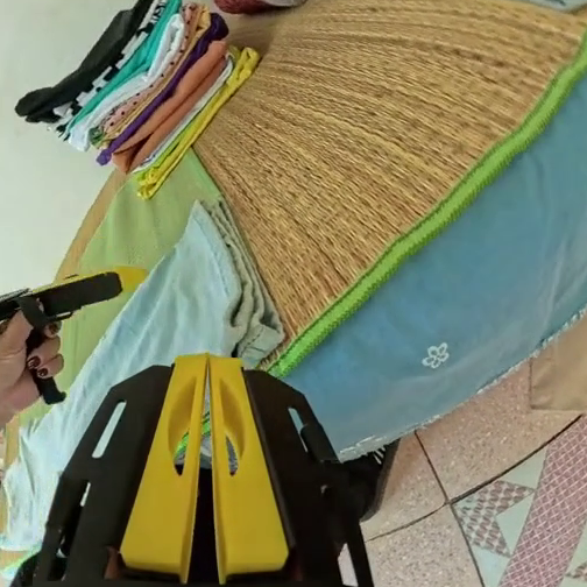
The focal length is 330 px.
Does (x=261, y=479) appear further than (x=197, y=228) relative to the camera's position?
No

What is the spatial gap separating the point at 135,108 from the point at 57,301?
40.0 cm

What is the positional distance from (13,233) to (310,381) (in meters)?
1.277

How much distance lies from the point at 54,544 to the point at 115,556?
0.047 feet

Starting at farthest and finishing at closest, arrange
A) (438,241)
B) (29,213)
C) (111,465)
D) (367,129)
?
1. (29,213)
2. (367,129)
3. (438,241)
4. (111,465)

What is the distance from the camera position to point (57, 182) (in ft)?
2.995

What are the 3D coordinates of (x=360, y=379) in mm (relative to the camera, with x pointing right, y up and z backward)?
(56, -67, -264)

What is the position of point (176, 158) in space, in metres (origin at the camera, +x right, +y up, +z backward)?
(-0.202, 0.261, -0.577)

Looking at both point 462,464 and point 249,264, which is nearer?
point 249,264

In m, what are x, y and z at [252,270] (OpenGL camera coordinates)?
(-0.036, 0.021, -0.299)

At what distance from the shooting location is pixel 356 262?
24.1cm

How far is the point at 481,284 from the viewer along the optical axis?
23.3cm

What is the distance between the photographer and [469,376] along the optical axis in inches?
13.12

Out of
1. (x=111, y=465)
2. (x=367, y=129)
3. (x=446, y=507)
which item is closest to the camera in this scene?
(x=111, y=465)

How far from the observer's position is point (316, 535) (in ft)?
0.189

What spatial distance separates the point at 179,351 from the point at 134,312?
0.415 ft

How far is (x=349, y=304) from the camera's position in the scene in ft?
0.745

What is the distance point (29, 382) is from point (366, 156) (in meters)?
0.381

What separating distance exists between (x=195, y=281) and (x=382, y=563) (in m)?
0.782

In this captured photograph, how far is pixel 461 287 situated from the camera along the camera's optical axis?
23.1 centimetres

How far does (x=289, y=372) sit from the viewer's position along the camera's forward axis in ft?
0.797

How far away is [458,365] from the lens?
0.291m

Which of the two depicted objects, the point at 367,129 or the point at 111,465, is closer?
the point at 111,465
